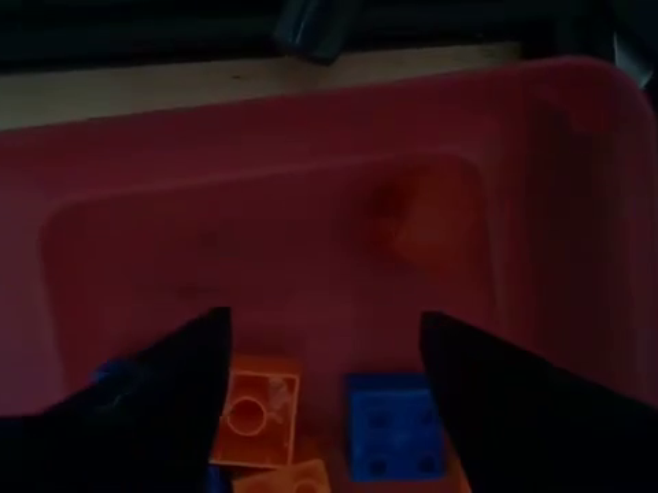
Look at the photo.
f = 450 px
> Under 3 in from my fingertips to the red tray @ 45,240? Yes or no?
No.
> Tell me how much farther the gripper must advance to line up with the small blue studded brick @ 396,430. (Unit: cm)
2.5 cm.
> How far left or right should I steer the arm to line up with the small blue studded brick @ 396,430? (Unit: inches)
Right by 1.0 in.
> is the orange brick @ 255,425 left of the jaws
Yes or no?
Yes.
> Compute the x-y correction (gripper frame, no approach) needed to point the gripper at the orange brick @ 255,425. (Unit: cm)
Left by 2.1 cm, down by 4.8 cm.
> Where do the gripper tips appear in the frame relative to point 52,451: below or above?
Above.
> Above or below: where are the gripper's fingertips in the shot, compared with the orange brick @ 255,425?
Above.
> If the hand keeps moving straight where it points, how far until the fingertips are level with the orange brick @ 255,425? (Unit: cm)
1.9 cm.
